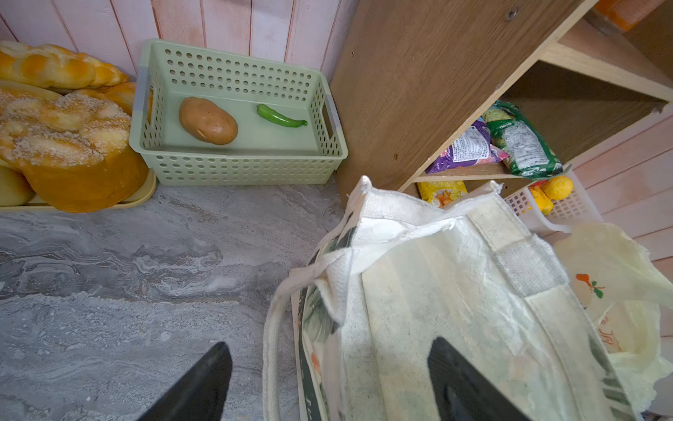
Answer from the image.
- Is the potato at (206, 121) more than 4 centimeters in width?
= Yes.
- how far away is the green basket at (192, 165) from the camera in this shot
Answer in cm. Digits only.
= 32.3
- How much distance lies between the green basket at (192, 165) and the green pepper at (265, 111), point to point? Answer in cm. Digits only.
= 19.1
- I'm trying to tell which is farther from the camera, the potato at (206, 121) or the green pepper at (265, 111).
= green pepper
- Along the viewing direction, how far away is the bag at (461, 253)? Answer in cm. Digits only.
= 20.0
